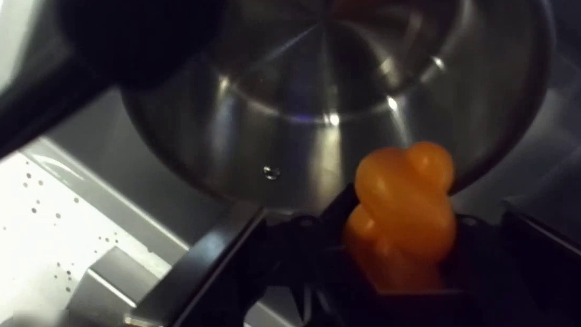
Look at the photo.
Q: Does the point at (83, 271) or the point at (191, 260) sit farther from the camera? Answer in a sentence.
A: The point at (83, 271) is further.
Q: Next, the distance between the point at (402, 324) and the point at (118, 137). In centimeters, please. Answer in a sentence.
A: They're about 14.3 centimeters apart.
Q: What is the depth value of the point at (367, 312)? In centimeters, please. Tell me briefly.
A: Roughly 7.8 centimeters.
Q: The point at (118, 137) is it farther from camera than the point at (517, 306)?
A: Yes
